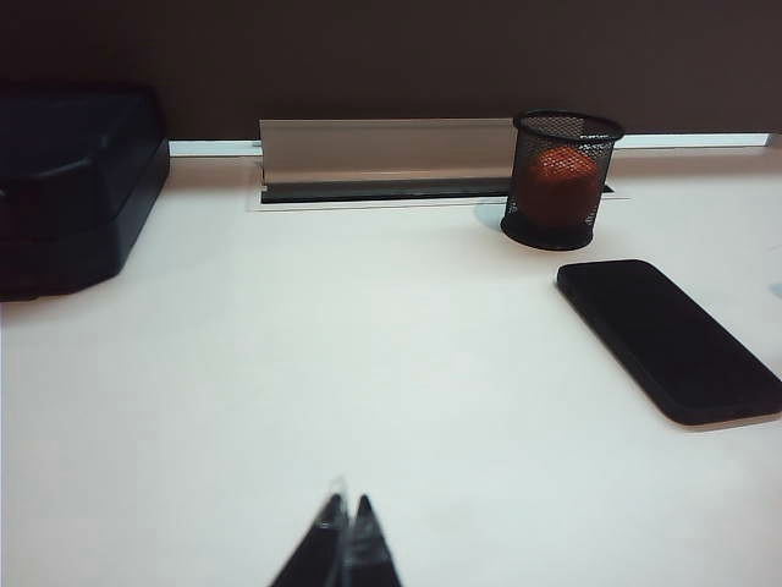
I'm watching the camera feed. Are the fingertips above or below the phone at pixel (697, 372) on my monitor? Below
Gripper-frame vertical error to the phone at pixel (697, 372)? Down by 115 millimetres
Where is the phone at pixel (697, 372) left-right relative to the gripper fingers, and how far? Right by 177 millimetres
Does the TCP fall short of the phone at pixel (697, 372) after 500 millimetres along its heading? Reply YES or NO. NO
